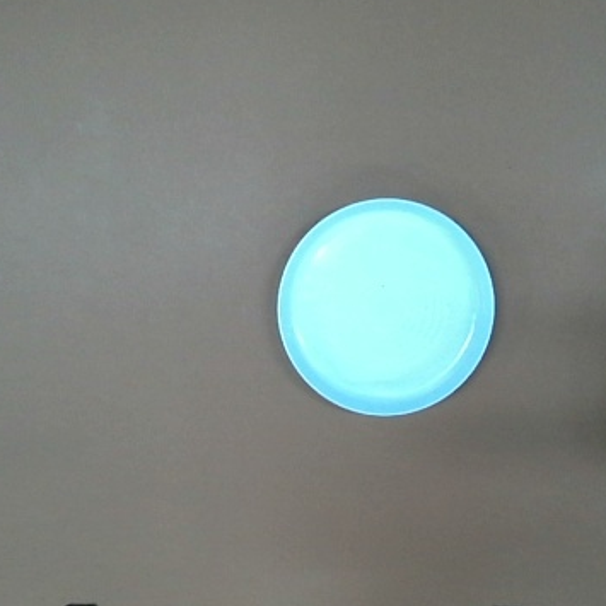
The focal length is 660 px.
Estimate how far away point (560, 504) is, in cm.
61.5
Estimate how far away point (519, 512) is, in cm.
61.9
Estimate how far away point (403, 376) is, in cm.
59.1
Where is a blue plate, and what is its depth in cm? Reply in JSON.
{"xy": [386, 294], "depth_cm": 57.8}
